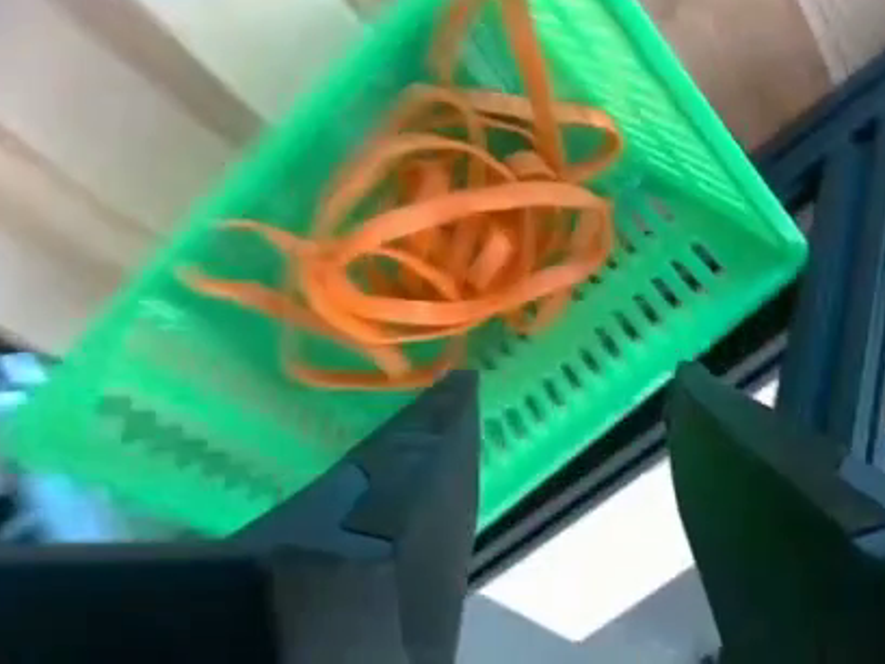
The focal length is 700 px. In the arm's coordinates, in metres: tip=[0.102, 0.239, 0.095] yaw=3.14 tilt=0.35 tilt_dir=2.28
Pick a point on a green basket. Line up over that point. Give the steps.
Green basket: at (457, 275)
Going straight down, the gripper lands at: (479, 155)
Error right in the picture ≈ -0.008 m
Error up in the picture ≈ -0.032 m
Picture right, in the arm's axes = (cos(yaw), sin(yaw)) = (cos(3.14), sin(3.14)) = (-1.000, 0.002)
Picture up, in the arm's axes = (-sin(yaw), cos(yaw)) = (-0.002, -1.000)
Move = error right × picture right + error up × picture up = -0.008 × (-1.000, 0.002) + (-0.032) × (-0.002, -1.000) = (0.008, 0.032) m
Target = tip + move = (0.102, 0.239) + (0.008, 0.032) = (0.110, 0.271) m
Distance to move = √(0.008² + 0.032²) = 0.033 m
Lined up to begin with (within 0.02 m)? 0.033 ≥ 0.02, so no
